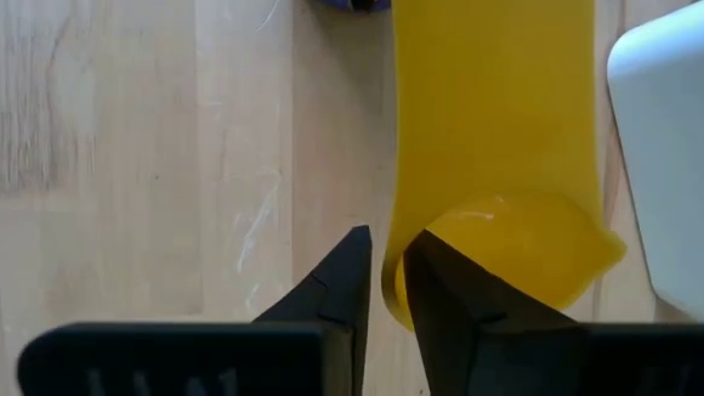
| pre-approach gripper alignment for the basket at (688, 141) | 15.5 cm to the right, 0.9 cm up |
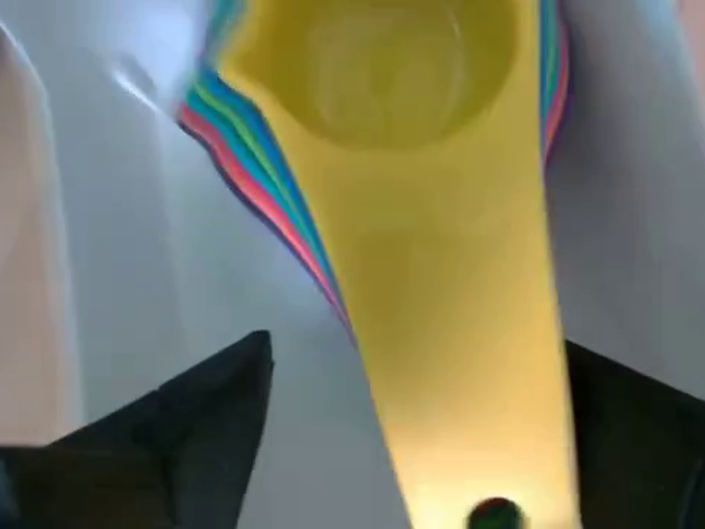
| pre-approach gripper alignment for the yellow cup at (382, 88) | 0.5 cm to the left, 5.6 cm up |
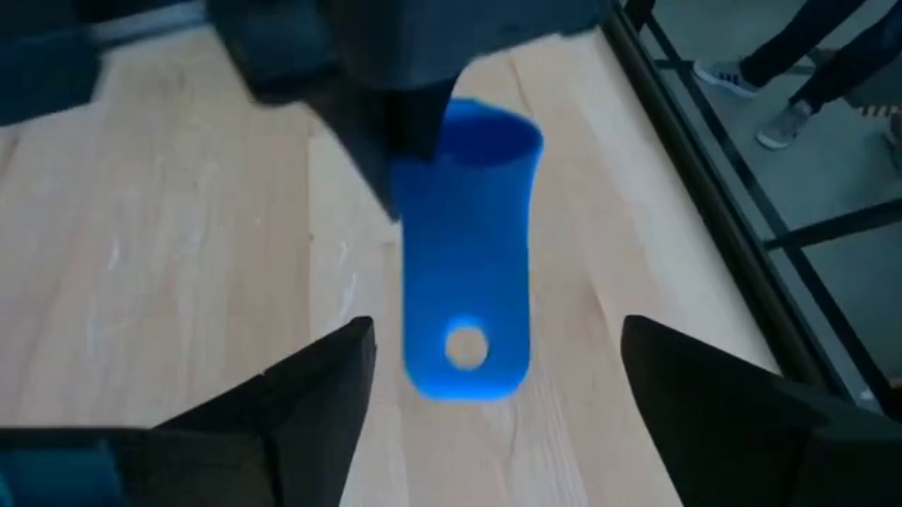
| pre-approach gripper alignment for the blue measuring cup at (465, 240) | 0.7 cm to the left, 1.3 cm up |
